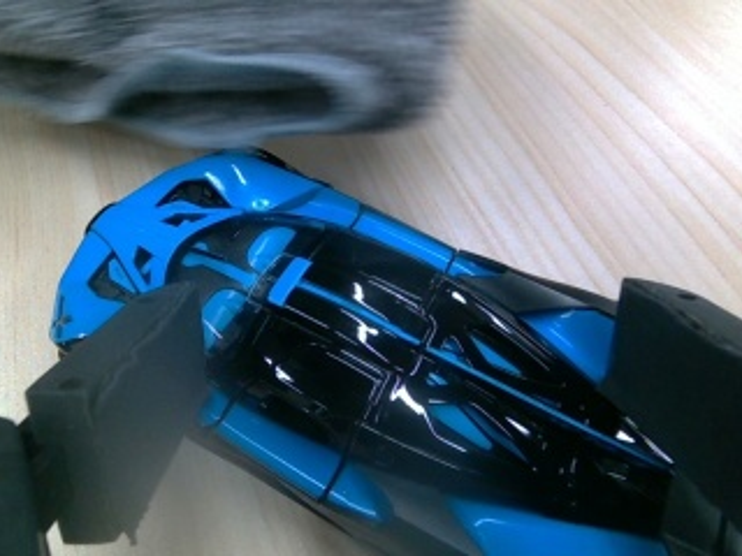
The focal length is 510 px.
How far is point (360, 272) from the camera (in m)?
0.099
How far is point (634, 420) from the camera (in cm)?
7.8
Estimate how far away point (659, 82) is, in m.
0.174
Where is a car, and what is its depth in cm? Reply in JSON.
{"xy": [404, 399], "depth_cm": 8.6}
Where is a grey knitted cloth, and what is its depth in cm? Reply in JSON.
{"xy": [207, 72], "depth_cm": 11.7}
